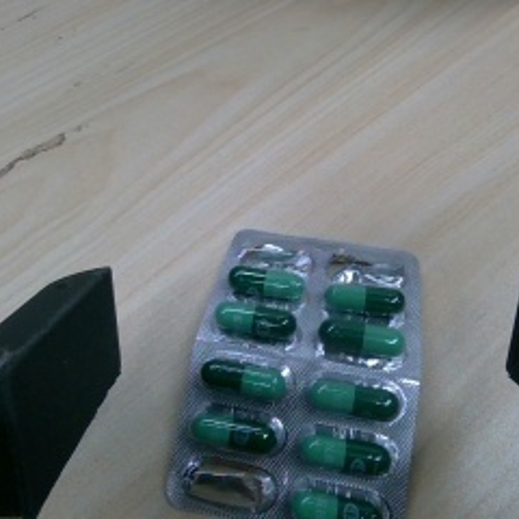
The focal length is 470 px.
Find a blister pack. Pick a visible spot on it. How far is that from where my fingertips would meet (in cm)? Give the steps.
Where the fingertips would meet: at (315, 286), depth ≈ 11.2 cm
Blister pack: at (293, 448), depth ≈ 11.6 cm
Ahead = object depth - fingertip depth = 11.6 - 11.2 = 0.4 cm
Right of the fingertips ≈ -0.5 cm
Down from the fingertips ≈ 4.1 cm
Straight-line distance = √(ahead² + right² + down²) = √(0.4² + (-0.5)² + 4.1²) = 4.1 cm
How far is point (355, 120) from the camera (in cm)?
17.4
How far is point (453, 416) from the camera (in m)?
0.12
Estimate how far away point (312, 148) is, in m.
0.17
